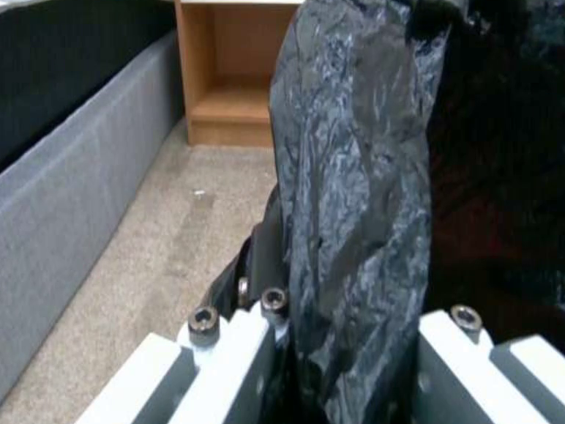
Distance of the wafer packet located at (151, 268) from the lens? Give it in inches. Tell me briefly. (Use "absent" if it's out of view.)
absent
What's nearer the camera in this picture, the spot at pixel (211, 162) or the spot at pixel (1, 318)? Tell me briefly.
Should be the spot at pixel (1, 318).
